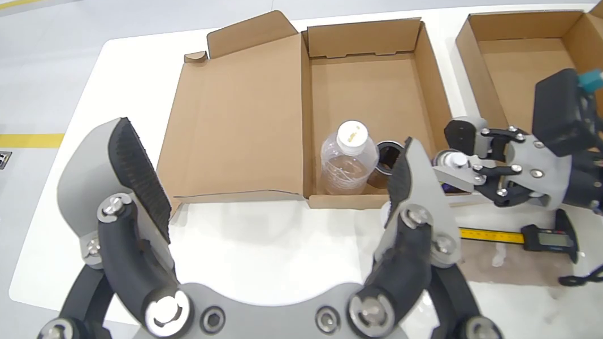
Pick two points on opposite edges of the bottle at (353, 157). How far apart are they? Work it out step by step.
Actual size ≈ 6.8 cm
Edge pixels: (321, 159), (378, 156)
Size in pixels = √((378 − 321)² + (159 − 156)²) = 57 px
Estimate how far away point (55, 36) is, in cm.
206.9
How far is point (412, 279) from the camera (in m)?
0.068
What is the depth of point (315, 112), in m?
0.498
